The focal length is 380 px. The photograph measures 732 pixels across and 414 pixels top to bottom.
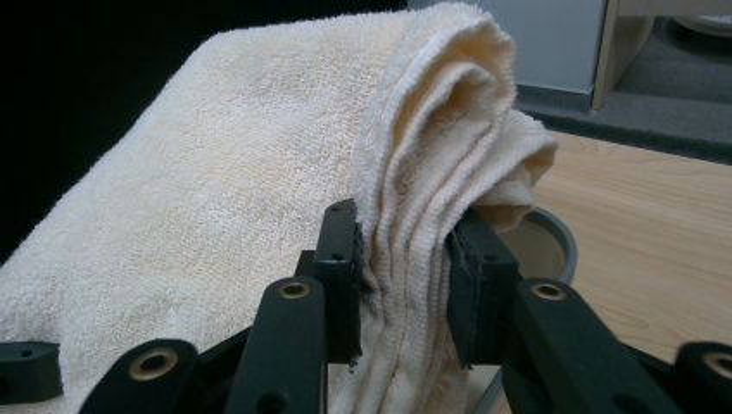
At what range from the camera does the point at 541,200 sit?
1.157ft

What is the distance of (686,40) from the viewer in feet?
4.65

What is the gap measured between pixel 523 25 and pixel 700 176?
108.0 cm

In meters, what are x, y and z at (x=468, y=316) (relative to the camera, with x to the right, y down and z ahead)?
(0.021, 0.022, 0.076)

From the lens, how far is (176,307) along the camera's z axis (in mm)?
95

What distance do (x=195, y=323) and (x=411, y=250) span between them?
0.186 feet

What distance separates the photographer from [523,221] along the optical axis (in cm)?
24.5

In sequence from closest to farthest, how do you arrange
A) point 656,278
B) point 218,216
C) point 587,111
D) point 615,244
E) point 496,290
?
point 496,290 < point 218,216 < point 656,278 < point 615,244 < point 587,111

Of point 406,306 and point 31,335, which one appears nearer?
point 406,306

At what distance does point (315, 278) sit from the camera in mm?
73

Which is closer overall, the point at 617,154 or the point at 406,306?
the point at 406,306

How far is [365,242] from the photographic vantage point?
0.09 metres

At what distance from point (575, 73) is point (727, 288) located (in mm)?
1192

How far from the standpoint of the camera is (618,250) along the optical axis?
296 millimetres

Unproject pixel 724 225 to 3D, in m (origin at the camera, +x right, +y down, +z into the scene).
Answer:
(0.278, 0.014, 0.289)

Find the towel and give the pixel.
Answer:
(259,173)

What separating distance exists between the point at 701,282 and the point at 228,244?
0.32m

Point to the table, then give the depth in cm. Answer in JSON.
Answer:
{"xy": [637, 233], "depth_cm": 30.3}

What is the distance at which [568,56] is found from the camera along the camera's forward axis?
3.977 feet
